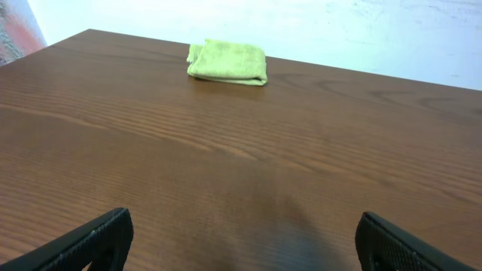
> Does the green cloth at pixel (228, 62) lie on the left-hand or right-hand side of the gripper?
left
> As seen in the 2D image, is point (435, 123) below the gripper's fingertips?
no
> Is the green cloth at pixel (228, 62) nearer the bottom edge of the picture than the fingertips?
no
